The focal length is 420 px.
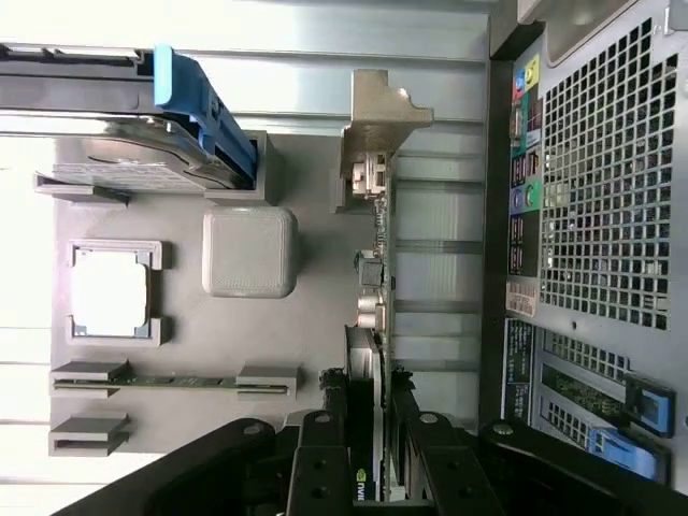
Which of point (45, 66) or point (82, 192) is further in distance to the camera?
point (82, 192)

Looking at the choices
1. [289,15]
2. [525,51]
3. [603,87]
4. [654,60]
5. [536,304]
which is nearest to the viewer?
[654,60]

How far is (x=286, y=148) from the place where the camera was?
0.27 m

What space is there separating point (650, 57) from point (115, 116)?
178 mm

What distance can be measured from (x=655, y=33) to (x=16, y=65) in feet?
0.67

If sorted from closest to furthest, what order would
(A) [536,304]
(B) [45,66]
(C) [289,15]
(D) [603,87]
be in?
(B) [45,66], (D) [603,87], (A) [536,304], (C) [289,15]

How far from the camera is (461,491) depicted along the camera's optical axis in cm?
7.6

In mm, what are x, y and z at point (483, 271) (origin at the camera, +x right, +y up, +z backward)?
(88, -5, -265)

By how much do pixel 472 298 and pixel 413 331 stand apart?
0.04m

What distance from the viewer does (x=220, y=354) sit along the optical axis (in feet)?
0.89

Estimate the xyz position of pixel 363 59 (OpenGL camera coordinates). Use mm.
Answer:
(14, 133, -274)

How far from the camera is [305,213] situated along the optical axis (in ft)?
0.89

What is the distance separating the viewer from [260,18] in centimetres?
27.3

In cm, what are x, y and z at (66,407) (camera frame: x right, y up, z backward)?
(-17.8, -9.3, -26.9)

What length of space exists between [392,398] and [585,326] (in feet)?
0.34

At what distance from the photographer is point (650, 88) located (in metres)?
0.15

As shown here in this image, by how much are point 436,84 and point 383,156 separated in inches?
6.34

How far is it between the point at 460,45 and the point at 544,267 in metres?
0.16

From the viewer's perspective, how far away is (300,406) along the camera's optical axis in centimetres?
27.1

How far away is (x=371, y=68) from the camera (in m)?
0.27

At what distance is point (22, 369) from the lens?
0.28m

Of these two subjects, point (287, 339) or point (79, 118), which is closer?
point (79, 118)

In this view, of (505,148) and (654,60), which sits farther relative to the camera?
(505,148)
